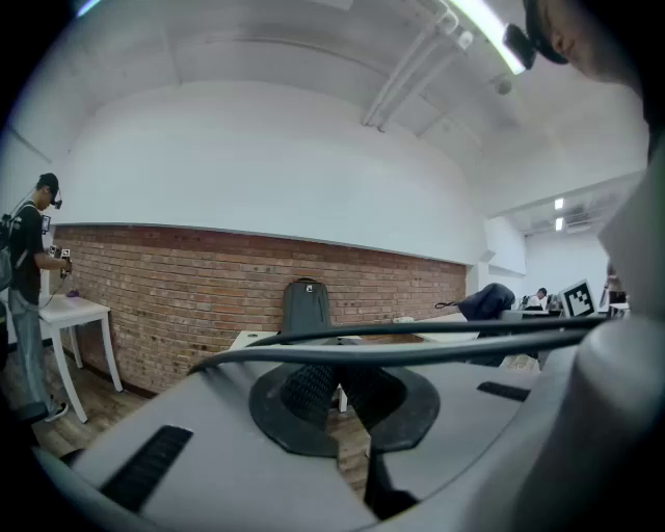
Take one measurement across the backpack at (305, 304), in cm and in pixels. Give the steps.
Actual span ~ 28.3 cm
Opposite edges: (283, 305), (328, 304)
Span in pixels = sqrt((328 - 283)**2 + (305 - 304)**2) = 45 px
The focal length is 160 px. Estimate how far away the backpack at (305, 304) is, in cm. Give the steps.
Depth = focal length * actual span / span in pixels = 160 * 28.3 / 45 = 100.6 cm
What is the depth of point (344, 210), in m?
1.10
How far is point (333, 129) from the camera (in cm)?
113.6
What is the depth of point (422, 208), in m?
1.38
